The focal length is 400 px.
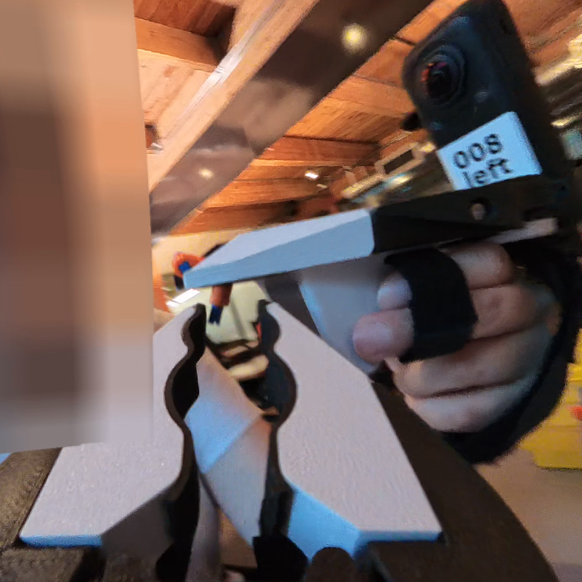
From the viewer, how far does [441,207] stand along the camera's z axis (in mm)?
143

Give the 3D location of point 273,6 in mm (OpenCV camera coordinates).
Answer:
(-173, -2062, 3239)

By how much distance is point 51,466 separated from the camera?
0.216 ft

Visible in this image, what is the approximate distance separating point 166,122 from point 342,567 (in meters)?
4.922

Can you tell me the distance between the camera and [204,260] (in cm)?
13.6

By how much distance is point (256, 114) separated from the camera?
3.738m

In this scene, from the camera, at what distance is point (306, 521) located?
6.6 centimetres

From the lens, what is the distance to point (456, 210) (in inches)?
5.67

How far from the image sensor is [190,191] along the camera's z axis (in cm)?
469.1

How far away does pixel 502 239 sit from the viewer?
167mm

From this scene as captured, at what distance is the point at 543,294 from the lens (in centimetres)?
18.0

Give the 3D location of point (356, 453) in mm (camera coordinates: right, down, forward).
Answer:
(12, 32, 76)

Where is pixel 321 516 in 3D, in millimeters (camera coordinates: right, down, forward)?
(5, 38, 64)

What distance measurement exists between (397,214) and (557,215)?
0.078 m
